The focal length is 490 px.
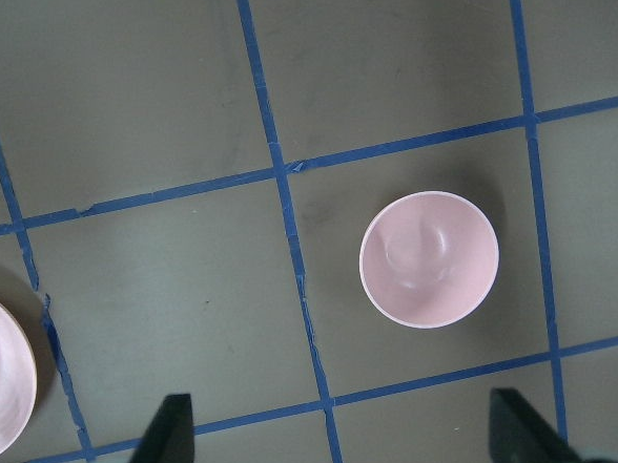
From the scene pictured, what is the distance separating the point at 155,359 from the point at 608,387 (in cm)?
46.1

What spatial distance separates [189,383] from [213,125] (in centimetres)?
25.0

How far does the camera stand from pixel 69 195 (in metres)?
0.437

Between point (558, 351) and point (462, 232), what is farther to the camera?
point (558, 351)

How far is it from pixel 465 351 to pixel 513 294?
0.242 feet

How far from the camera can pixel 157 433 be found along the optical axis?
121 millimetres

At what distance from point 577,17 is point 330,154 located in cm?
25.2

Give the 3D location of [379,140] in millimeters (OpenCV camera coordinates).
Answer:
(65, -84, 447)

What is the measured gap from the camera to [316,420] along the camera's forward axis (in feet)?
1.621

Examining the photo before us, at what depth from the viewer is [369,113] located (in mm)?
442

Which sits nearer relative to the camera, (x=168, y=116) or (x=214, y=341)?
(x=168, y=116)

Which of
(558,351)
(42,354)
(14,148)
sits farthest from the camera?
(558,351)

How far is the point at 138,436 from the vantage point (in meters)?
0.485

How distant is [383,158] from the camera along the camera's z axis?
45.0cm

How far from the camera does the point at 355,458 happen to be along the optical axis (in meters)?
0.505

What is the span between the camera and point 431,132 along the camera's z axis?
0.449 metres

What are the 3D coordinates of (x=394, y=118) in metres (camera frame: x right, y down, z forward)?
(0.078, -0.103, 0.444)

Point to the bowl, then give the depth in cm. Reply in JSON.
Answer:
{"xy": [430, 258], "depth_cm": 46.5}
